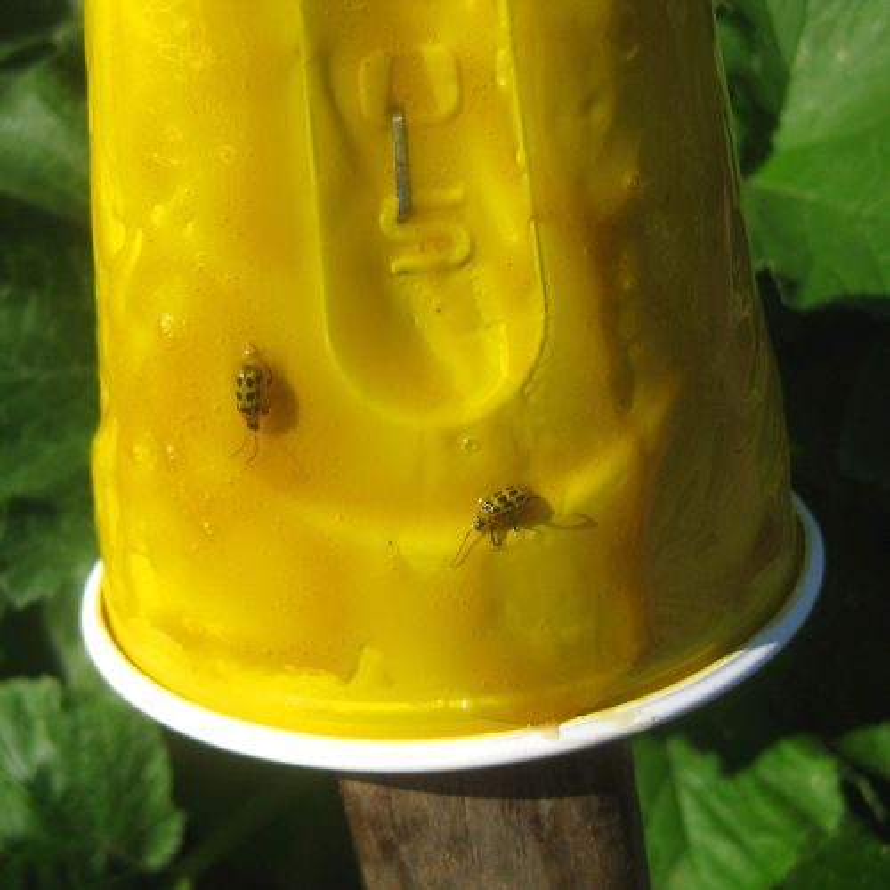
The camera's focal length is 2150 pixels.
Query: How far off is the metal pin from whoever took this picture in m?
Result: 0.233 meters
Query: Camera-to-spot at (291, 205) range in m?
Result: 0.235 meters
Query: Depth of the black-spotted insect at (253, 394) from the viewer in m?
Result: 0.238 meters
Query: Could you estimate how far the spot at (718, 417) is from the camera in m?
Result: 0.255 meters
Query: What's the distance from my viewpoint to the spot at (358, 380) in m?
Result: 0.239 meters
Query: If I drew a straight line from the metal pin at (401, 166) to the black-spotted insect at (253, 394), how long would it be in m?
Result: 0.030 meters
Query: Find the real distance, not the image one, between the spot at (127, 588) and the spot at (718, 417). Give it in m.
Result: 0.076 meters
Query: Measure the straight-line distance from the spot at (358, 380) to the spot at (291, 205). Give it in m.
Result: 0.021 meters
